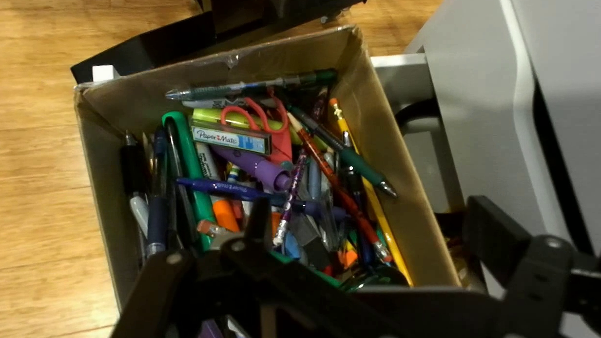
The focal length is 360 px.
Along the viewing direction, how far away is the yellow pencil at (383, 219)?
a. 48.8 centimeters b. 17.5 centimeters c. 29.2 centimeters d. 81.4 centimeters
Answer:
c.
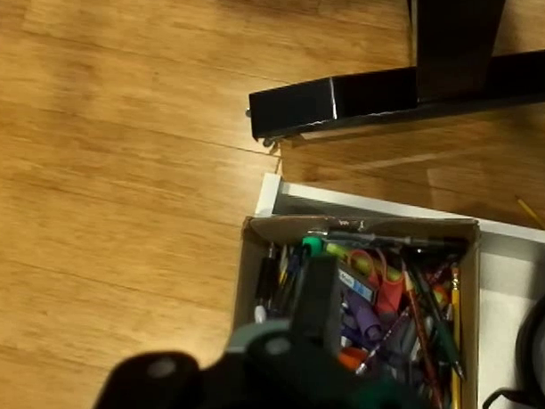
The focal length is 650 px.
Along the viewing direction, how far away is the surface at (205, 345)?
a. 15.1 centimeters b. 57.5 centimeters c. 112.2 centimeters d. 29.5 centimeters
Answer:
c.
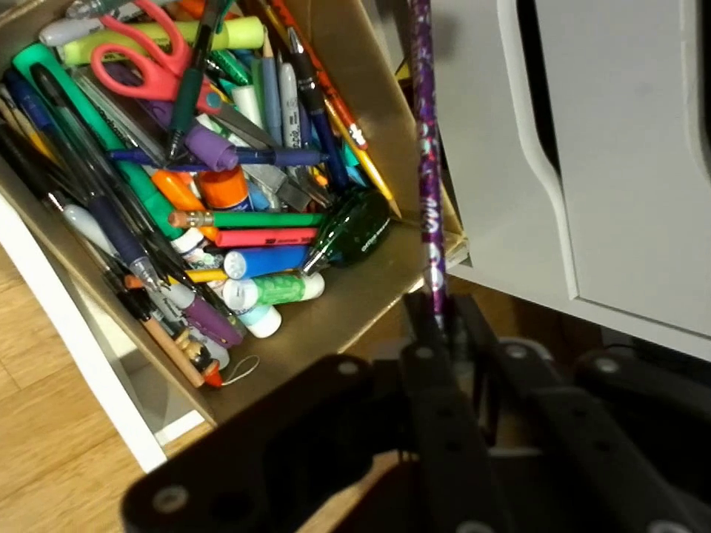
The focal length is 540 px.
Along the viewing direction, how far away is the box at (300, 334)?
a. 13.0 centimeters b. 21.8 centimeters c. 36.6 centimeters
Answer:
c.
